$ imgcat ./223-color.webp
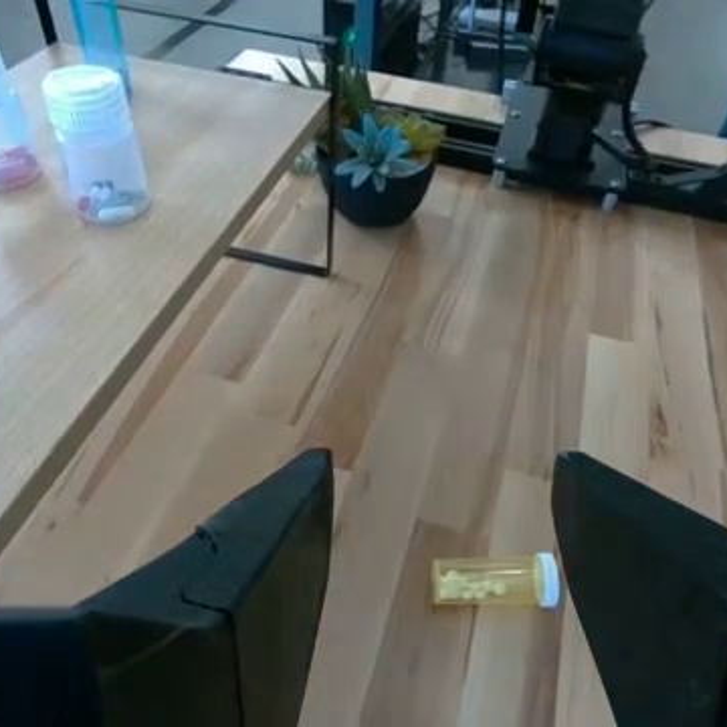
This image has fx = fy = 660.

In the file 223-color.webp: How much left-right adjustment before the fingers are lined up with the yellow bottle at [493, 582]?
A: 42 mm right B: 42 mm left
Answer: A
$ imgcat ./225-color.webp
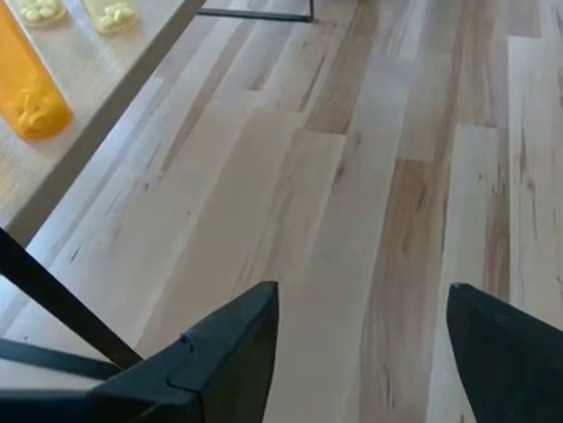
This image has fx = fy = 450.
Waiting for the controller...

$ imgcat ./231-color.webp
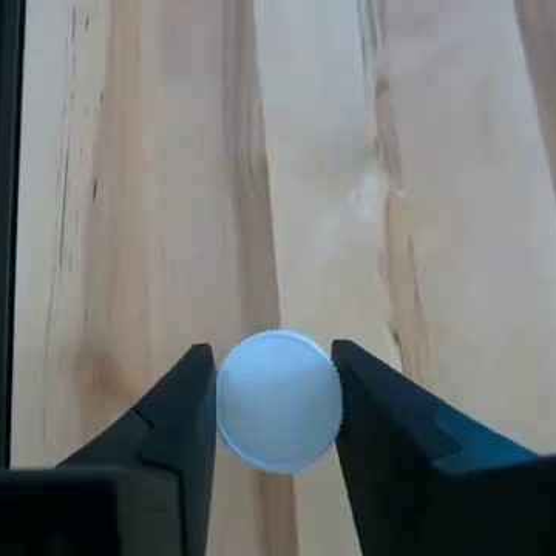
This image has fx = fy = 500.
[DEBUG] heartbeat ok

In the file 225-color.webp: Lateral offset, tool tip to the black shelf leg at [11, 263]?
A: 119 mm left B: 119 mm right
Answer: A
